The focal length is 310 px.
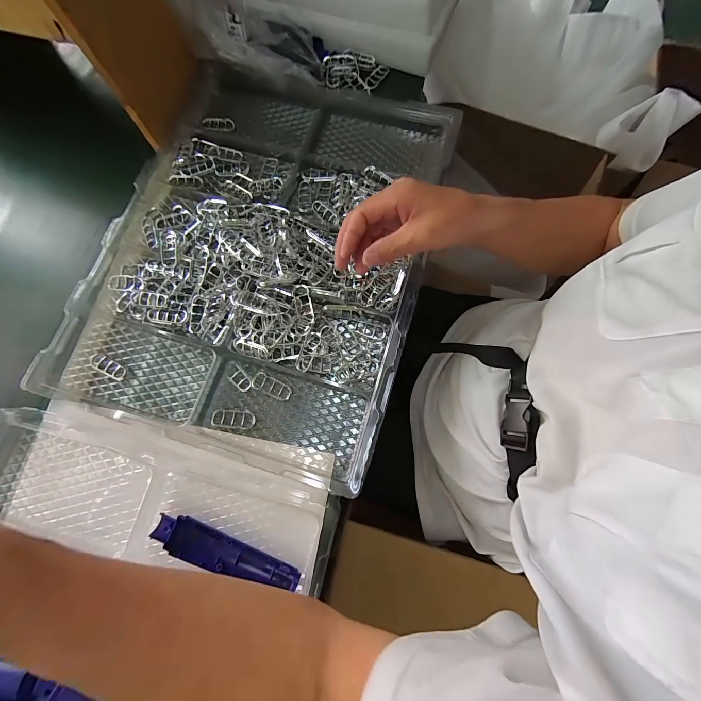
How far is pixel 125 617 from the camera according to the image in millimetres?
187

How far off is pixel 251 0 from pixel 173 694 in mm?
847

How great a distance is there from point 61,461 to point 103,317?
18.9 cm

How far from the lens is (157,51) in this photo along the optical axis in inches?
18.40

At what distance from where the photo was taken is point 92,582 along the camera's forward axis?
188 millimetres

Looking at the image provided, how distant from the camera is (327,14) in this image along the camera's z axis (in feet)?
1.641

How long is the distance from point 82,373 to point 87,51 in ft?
1.269

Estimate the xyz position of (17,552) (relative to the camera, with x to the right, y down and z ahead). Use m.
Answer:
(-0.186, 0.113, 0.175)

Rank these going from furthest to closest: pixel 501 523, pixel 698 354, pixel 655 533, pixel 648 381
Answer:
1. pixel 501 523
2. pixel 648 381
3. pixel 698 354
4. pixel 655 533

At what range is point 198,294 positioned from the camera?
423 millimetres

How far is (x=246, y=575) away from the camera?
338mm

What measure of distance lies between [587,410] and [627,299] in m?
0.101

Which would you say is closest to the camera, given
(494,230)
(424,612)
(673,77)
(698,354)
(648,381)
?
(698,354)

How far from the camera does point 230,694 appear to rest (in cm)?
18.7

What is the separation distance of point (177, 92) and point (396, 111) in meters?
0.365

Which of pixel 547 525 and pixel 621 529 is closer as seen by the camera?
pixel 621 529

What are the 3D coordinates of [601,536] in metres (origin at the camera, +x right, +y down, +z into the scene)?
(0.166, 0.123, 0.207)

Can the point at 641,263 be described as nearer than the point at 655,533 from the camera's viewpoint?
No

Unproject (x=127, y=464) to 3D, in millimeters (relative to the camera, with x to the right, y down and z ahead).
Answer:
(-268, 137, 376)

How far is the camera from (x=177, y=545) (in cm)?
34.3

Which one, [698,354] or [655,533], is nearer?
[655,533]

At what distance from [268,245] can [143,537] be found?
0.381 metres

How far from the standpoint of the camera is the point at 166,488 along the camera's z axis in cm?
37.3
